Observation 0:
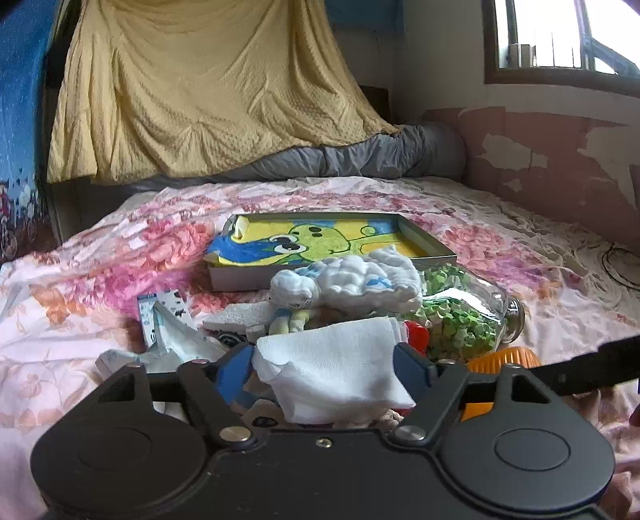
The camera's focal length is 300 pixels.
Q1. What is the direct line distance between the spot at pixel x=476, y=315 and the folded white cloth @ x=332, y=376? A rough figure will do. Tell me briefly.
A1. ~18 cm

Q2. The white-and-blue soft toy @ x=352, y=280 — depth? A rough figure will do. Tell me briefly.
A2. The depth is 23 cm.

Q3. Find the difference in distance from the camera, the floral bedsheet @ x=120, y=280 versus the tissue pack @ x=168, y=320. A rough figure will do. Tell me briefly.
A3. The floral bedsheet @ x=120, y=280 is 10 cm farther back.

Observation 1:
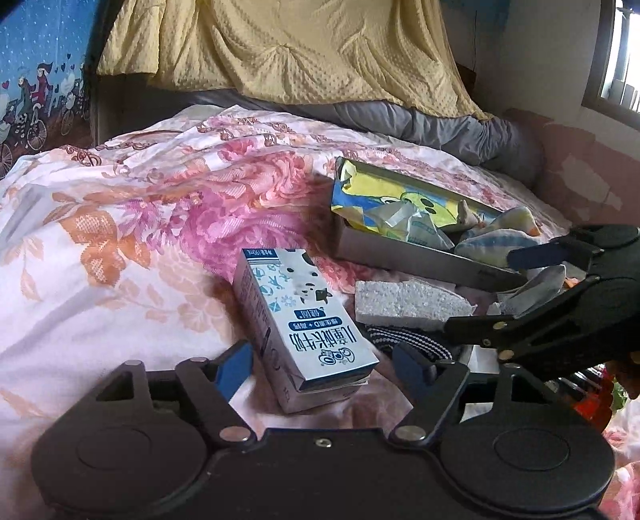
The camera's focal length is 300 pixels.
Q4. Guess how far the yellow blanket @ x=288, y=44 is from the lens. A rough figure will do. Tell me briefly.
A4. I'd say 87 cm.

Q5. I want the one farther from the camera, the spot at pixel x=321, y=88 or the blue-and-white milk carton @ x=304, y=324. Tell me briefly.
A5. The spot at pixel x=321, y=88, I'd say.

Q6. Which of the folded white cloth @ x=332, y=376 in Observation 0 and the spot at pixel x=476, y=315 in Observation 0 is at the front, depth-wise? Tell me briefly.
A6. That's the folded white cloth @ x=332, y=376 in Observation 0.

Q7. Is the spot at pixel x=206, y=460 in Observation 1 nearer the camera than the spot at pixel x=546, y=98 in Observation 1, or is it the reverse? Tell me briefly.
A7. The spot at pixel x=206, y=460 in Observation 1, it seems.

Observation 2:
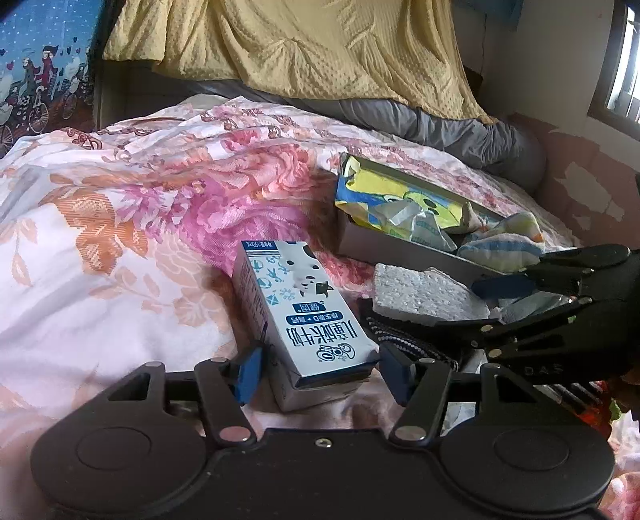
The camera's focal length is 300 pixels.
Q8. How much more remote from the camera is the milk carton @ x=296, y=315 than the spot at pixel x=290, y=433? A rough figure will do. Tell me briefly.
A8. It's 11 cm deeper.

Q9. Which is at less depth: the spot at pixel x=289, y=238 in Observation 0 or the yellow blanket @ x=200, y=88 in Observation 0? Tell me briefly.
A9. The spot at pixel x=289, y=238 in Observation 0 is in front.

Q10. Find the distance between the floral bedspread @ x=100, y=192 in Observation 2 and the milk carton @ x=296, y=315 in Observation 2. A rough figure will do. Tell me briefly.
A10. 14 cm or so.

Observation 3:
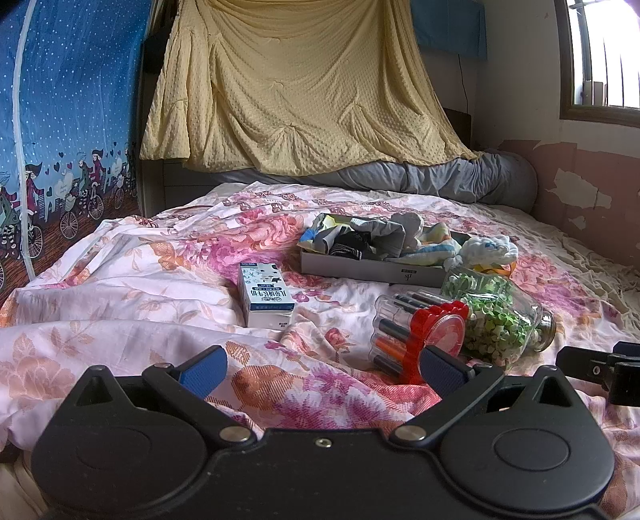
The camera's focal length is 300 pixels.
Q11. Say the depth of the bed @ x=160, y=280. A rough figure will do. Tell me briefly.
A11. The bed @ x=160, y=280 sits about 29 cm away.

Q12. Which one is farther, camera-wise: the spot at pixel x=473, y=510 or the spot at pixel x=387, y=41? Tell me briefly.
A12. The spot at pixel x=387, y=41, I'd say.

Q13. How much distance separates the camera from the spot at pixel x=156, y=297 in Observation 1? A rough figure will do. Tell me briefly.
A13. 15 cm, roughly.

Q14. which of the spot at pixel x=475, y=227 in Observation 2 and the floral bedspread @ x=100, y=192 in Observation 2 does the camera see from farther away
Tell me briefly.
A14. I think the spot at pixel x=475, y=227 in Observation 2.

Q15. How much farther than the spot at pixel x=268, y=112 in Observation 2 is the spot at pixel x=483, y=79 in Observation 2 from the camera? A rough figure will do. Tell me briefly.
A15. The gap is 76 cm.

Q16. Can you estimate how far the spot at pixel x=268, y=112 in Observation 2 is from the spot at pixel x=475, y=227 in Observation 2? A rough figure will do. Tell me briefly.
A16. It comes to 60 cm.

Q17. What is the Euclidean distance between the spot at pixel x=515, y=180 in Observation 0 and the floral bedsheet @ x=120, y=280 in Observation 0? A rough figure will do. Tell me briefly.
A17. roughly 138 cm

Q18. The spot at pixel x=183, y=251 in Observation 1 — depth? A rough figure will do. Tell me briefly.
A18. Close to 21 cm.

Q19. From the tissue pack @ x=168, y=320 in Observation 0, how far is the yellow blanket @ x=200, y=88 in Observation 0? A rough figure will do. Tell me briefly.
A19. Around 136 cm.

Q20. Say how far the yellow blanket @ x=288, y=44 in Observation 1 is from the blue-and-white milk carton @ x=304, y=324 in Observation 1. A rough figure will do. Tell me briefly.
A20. Around 115 cm, point to point.

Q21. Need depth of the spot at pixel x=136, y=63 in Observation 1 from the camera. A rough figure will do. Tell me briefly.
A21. Somewhere near 67 cm.

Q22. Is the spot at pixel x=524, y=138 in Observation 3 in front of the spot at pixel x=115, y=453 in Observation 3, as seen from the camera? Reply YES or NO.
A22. NO

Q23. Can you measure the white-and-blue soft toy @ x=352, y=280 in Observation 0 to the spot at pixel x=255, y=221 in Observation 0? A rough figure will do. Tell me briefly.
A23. My estimate is 42 cm.

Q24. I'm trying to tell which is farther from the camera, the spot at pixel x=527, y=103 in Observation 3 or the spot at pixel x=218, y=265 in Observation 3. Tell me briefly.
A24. The spot at pixel x=527, y=103 in Observation 3 is more distant.

